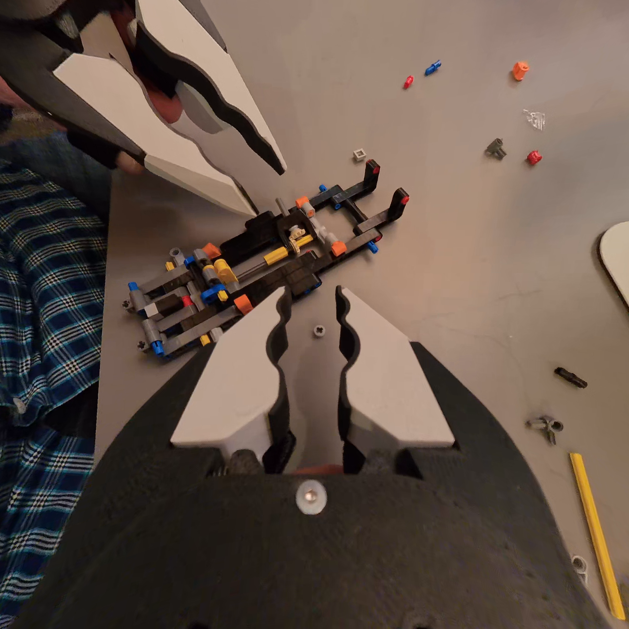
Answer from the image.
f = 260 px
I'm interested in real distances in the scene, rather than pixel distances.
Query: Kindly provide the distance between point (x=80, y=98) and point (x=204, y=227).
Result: About 9.3 cm.
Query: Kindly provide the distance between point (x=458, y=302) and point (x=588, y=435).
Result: About 10.4 cm.
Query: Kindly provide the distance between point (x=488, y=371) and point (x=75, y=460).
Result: About 26.8 cm.
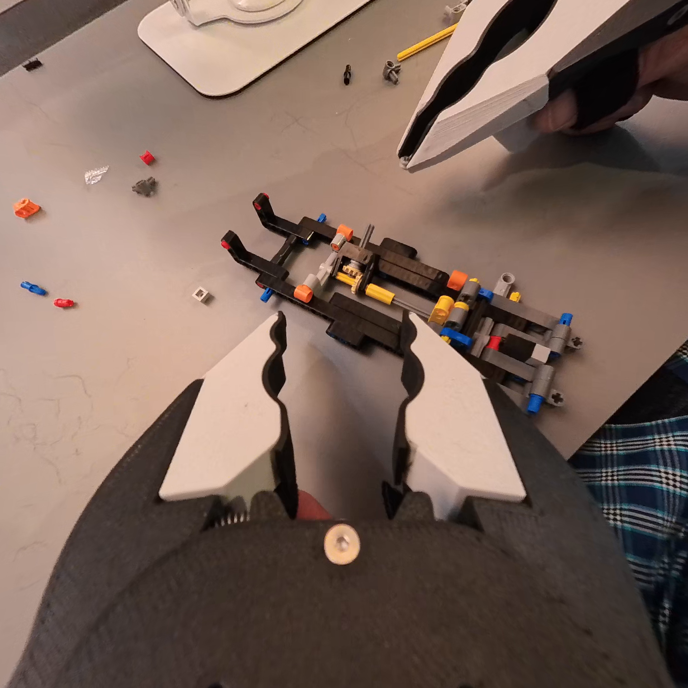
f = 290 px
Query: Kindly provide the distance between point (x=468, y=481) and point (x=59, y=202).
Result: About 33.9 cm.
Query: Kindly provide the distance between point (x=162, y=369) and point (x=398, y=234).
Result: About 17.2 cm.
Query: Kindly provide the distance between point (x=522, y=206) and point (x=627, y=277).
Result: About 7.1 cm.
